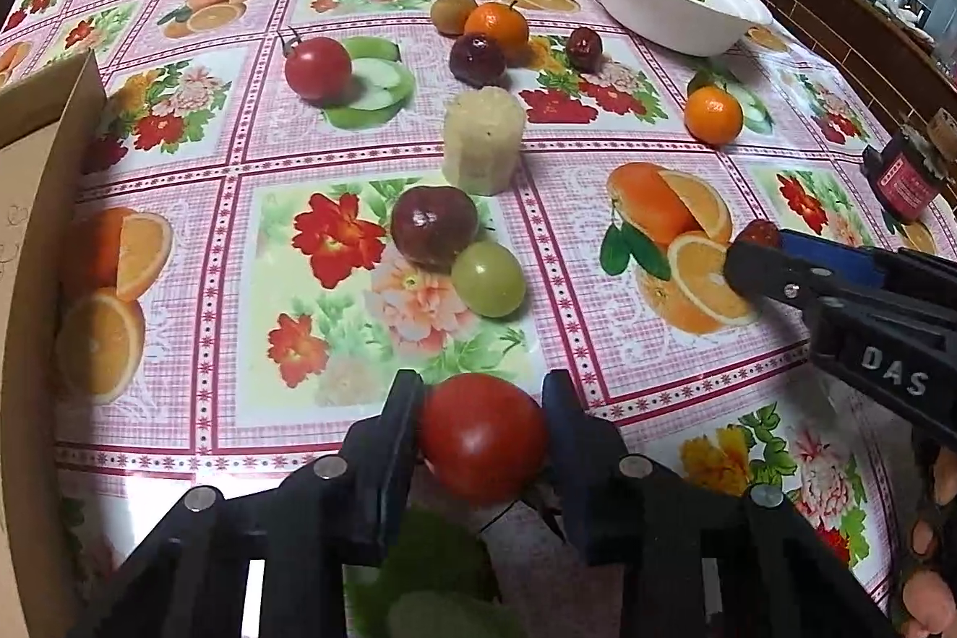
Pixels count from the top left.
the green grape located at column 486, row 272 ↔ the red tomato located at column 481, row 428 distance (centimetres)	5
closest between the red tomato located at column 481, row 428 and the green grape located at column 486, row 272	red tomato
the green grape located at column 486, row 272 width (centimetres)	2
